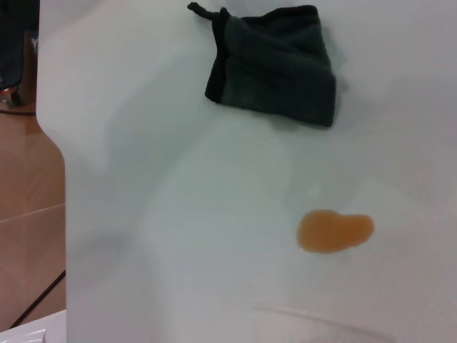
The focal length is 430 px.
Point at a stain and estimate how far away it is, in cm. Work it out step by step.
Location: (335, 230)
Edge pixels: (297, 231), (373, 231)
Size in pixels = 373 - 297 = 76 px
True size: about 5.0 cm
Depth = focal length * true size / size in pixels = 430 * 5.0 / 76 = 28.3 cm
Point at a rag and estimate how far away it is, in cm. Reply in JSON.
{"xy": [275, 64], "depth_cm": 33.5}
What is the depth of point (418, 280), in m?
0.272
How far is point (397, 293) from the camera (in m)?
0.270
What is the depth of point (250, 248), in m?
0.293
